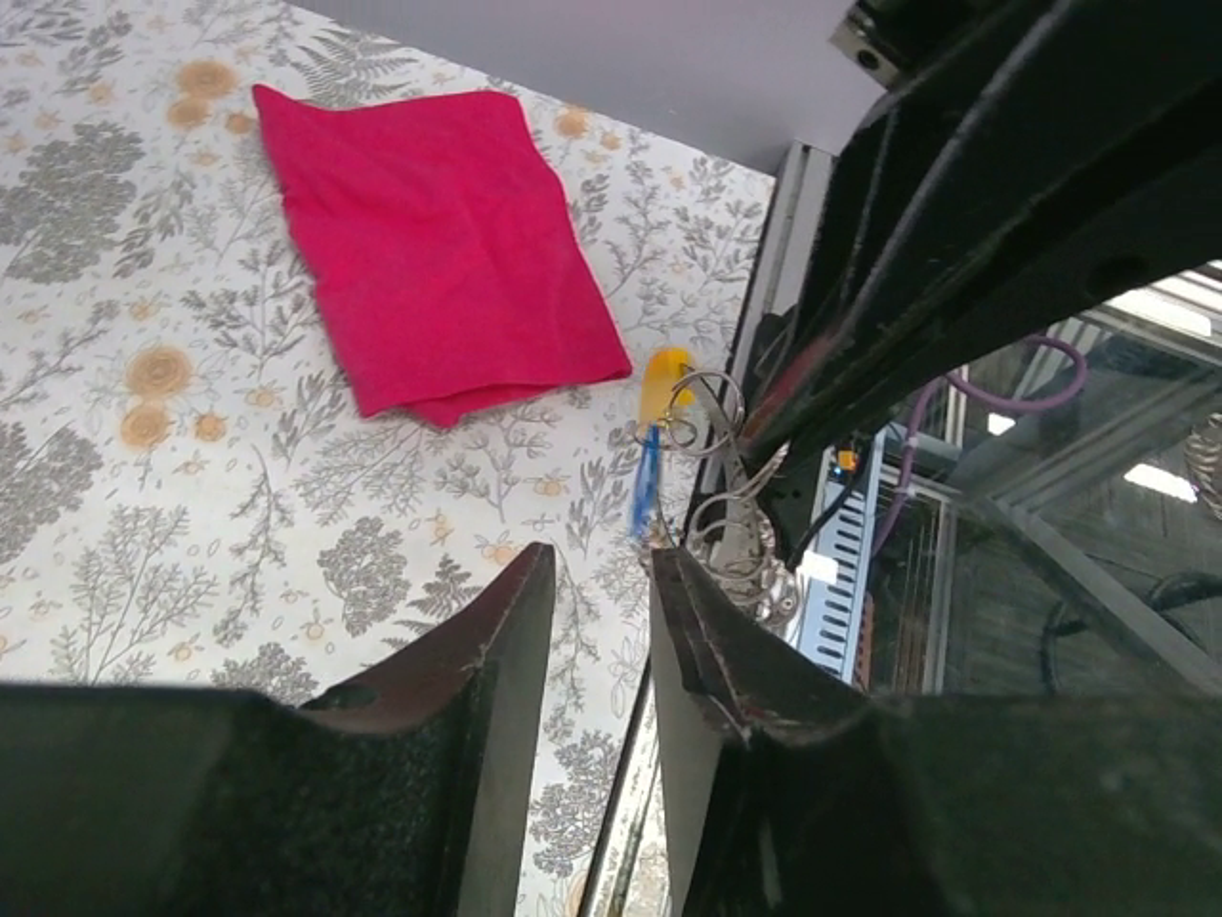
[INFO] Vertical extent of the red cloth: 3cm.
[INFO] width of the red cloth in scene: 21cm.
